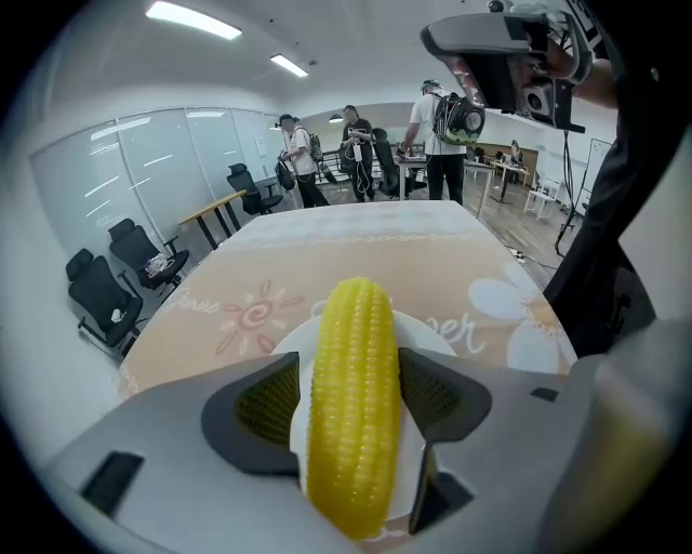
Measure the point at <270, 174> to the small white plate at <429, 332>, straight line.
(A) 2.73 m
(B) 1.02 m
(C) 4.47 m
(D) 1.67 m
C
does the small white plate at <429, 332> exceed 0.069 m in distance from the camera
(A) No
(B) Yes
B
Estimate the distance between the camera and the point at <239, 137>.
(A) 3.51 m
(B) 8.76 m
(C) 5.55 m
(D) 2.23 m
D
